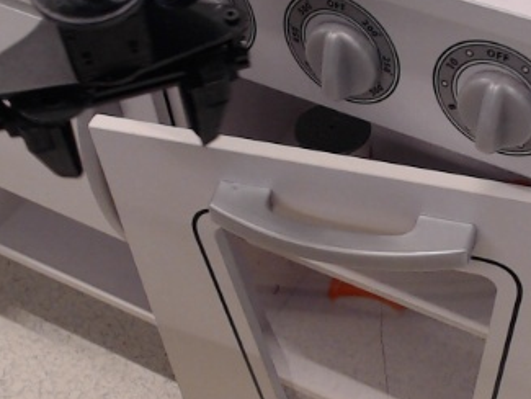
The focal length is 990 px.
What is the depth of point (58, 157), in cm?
39.1
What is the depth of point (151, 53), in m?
0.36
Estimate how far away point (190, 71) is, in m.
0.39
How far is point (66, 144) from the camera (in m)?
0.38
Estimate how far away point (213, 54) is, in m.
0.38
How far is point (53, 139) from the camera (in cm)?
37.8
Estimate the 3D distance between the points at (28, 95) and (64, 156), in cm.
3.3
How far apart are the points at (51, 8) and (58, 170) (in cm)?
9.9
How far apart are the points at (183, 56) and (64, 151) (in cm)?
6.3
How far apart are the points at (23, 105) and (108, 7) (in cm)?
7.1
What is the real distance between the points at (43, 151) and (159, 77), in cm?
5.3
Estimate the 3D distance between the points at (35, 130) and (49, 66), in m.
0.03
